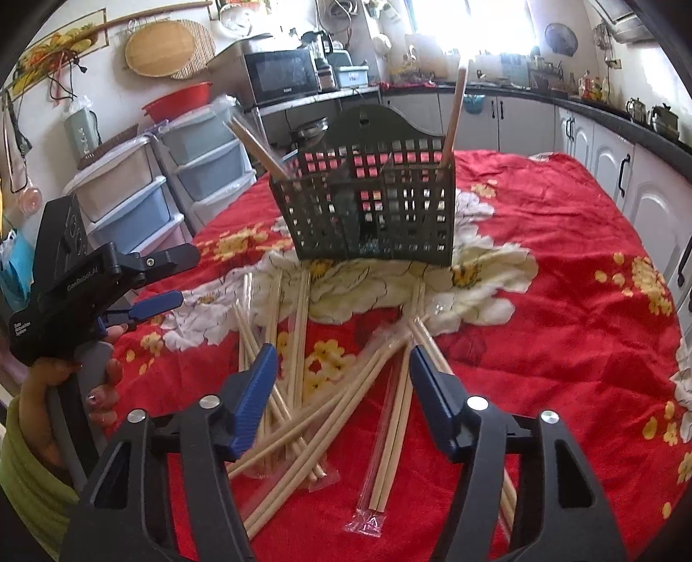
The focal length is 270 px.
Operator: Tell me if pixel <425, 342> is nearer to the camera than 300 mm.
Robot: yep
Operator: Which would the camera see as farther away: pixel <350, 149> or pixel <333, 382>?
Robot: pixel <350, 149>
Operator: Let me know the depth of pixel <469, 163>. Answer in mm. Just the number.
Robot: 445
Operator: From where this photo was taken, how far away is pixel <434, 486> in mm? Just the number.
Robot: 113
Operator: Is pixel <376, 403> in excess of 200 mm from the lens?
Robot: nope
Operator: Tell me the distance from the viewpoint to pixel <383, 401>. Answer in mm. Just the number.
Robot: 166
